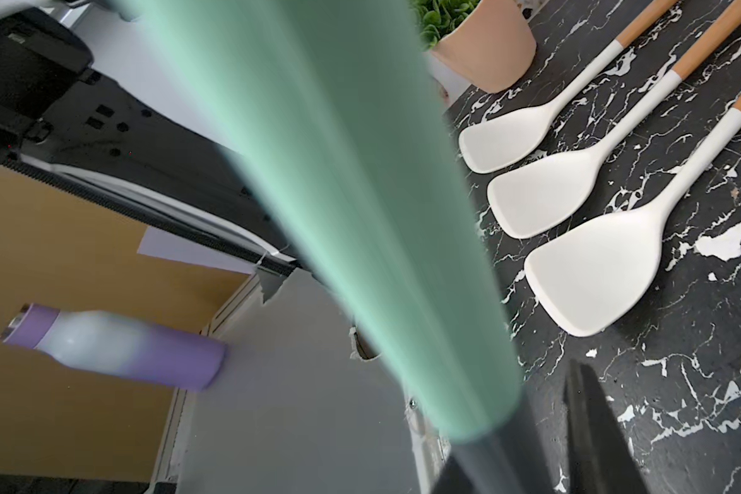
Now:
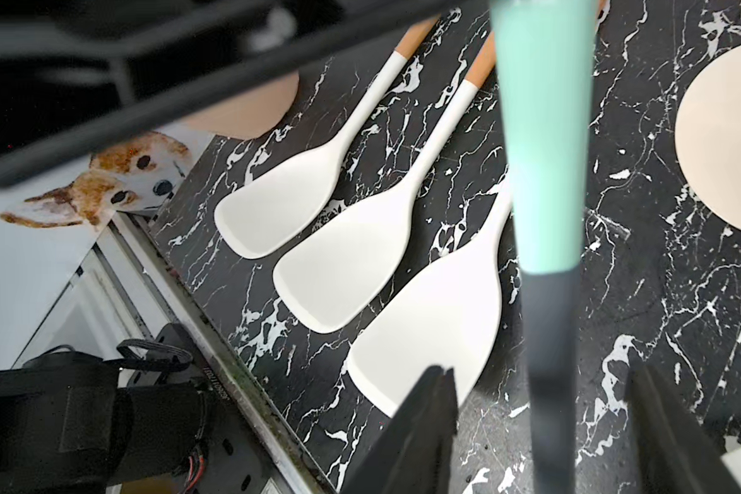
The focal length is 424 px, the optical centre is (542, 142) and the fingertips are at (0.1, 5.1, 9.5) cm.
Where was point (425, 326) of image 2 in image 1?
[584, 265]
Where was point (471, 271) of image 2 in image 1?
[634, 232]
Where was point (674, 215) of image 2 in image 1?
out of view
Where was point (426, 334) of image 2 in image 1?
[583, 271]
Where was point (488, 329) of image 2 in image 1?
[638, 284]
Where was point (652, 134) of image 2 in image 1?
out of view
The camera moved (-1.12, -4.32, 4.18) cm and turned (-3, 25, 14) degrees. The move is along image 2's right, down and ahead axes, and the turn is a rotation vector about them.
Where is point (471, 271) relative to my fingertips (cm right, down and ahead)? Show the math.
Match in image 1: (634, 232)
Lens distortion: small
Without the rotation = (634, 232) rotated by (3, -25, -14) degrees = (464, 206)
Shift in y = 206 - 271 = -65 px
Pixels from centre = 206 - 142 = 64 px
Depth = (focal length × move down - pixels from centre × move ahead) / shift = (424 × (-4.32) - 64 × 4.18) / (-65) = (-1831.68 - 267.52) / (-65) = -2099.2 / (-65) = 32.3 cm
Right of the camera ≈ -5.4 cm
Down from the camera ≈ 9.2 cm
From the fingertips = (right, down, depth) - fingertips = (-5.4, 9.2, 32.3) - (0.1, 5.1, 9.5) = (-5.5, 4.1, 22.8) cm
Between the fingers? no
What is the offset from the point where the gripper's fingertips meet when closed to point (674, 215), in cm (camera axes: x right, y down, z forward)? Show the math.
Match in image 1: out of view, so can't triangulate
Estimated depth ≈ 29.2 cm
Right of the camera ≈ 9.1 cm
Down from the camera ≈ 4.7 cm
From the fingertips = (right, down, depth) - fingertips = (9.1, 4.7, 29.2) - (0.1, 5.1, 9.5) = (9.0, -0.4, 19.7) cm
Between the fingers? no
